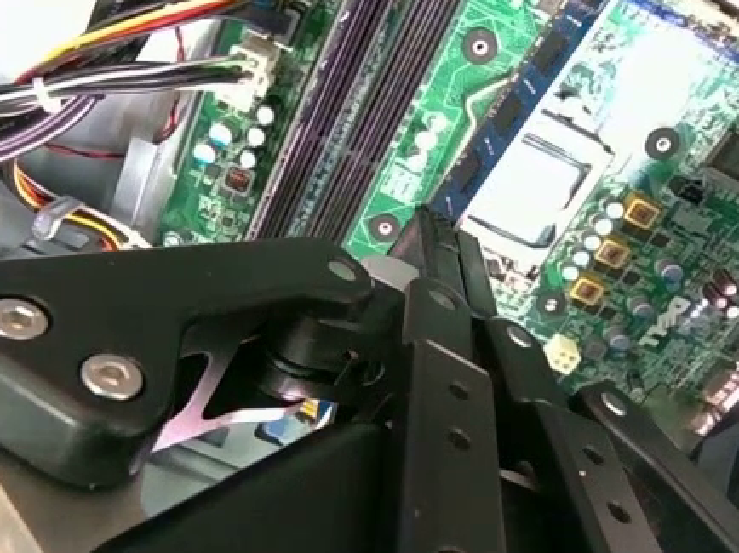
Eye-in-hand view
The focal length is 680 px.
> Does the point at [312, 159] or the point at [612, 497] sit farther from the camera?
point at [312, 159]
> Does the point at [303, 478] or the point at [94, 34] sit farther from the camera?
point at [94, 34]
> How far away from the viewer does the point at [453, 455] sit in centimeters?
7.9
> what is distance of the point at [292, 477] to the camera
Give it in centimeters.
7.5
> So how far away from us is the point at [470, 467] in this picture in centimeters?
7.8
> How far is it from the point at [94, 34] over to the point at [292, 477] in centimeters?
15.6
